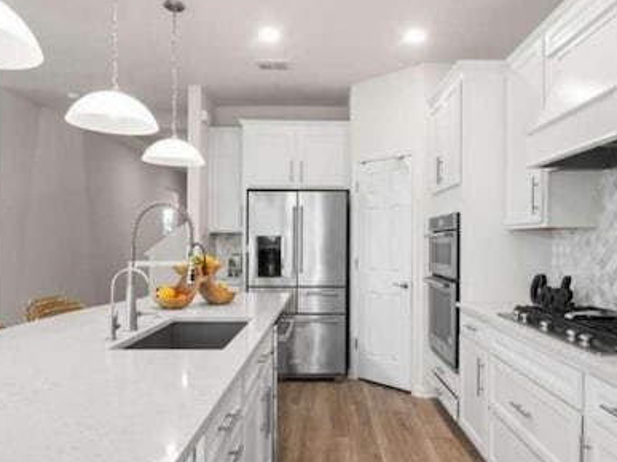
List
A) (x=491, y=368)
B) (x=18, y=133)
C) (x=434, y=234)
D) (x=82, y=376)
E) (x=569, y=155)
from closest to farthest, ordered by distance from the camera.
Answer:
(x=82, y=376) < (x=569, y=155) < (x=491, y=368) < (x=434, y=234) < (x=18, y=133)

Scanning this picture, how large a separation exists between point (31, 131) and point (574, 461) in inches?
239

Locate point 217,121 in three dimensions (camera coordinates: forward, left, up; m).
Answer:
(5.80, 1.01, 1.22)

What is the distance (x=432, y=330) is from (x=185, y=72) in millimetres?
3088

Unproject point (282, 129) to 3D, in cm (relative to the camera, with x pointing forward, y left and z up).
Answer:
(500, 24, 98)

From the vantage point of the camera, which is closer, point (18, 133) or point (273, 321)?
point (273, 321)

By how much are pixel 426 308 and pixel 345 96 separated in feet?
7.79

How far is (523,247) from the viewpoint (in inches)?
124

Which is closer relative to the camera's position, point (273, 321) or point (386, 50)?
point (273, 321)

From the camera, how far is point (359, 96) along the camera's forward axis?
15.6 feet

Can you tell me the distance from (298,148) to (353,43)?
4.39 feet

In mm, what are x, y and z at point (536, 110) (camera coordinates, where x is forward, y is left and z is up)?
(2668, -1223, 642)

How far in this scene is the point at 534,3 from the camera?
322 centimetres

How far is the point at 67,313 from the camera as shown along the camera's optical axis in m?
2.66

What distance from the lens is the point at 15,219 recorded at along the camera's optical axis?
18.2 feet

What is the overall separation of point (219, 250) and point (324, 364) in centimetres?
180

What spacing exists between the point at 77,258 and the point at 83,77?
2.89 m

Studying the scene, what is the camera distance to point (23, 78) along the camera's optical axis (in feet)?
16.5

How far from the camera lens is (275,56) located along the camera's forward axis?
419cm

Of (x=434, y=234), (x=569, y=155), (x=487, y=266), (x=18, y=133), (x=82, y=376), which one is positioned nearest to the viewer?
(x=82, y=376)

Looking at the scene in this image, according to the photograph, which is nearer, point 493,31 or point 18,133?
point 493,31

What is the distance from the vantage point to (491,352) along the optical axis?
2543 millimetres

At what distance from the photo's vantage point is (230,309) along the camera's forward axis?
106 inches
